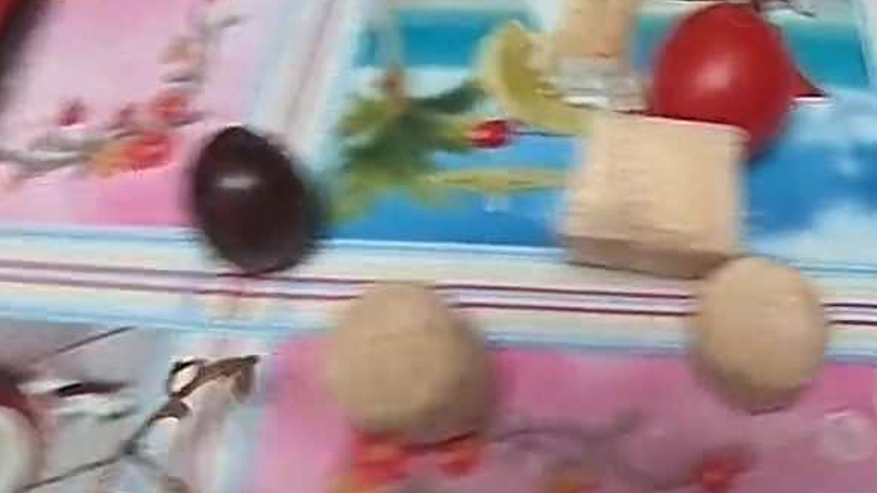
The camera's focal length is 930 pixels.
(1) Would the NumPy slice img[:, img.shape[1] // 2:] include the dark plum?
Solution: no
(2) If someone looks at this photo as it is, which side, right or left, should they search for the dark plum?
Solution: left
